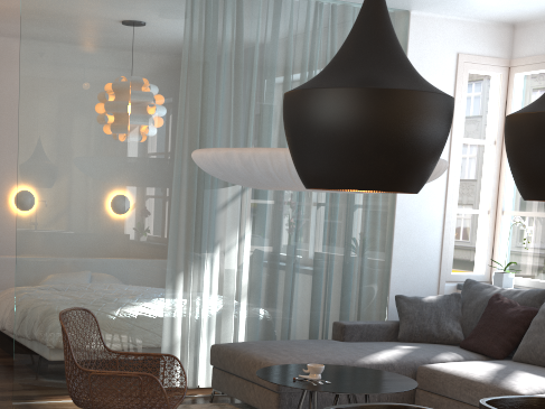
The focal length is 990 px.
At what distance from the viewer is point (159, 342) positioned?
6680mm

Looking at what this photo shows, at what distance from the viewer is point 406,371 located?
6.25m

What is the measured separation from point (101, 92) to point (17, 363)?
183 cm

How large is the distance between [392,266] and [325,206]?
75cm

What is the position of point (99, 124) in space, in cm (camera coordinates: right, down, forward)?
(-112, -51, 645)

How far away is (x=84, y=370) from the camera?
5160 mm

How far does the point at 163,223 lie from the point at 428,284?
2246 millimetres

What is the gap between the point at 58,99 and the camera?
6315 millimetres

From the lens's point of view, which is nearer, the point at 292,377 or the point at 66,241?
the point at 292,377

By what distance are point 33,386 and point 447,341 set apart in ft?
9.40

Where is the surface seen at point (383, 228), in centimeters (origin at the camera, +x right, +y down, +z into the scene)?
(82, 18, 752)

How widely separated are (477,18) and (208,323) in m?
3.07

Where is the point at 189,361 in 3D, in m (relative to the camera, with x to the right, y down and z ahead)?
(-0.57, 1.08, 6.79)

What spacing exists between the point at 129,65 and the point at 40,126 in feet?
2.35

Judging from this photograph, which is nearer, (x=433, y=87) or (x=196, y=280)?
(x=433, y=87)

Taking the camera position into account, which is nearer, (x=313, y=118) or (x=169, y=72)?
(x=313, y=118)

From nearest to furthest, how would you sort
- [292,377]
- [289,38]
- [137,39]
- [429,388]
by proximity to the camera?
[292,377], [429,388], [137,39], [289,38]

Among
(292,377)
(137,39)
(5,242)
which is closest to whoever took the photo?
(292,377)

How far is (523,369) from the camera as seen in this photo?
607 centimetres

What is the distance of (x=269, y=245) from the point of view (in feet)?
23.2

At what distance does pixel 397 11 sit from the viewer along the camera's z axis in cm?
751

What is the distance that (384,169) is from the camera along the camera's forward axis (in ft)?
7.69

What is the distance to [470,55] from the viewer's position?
7.82m
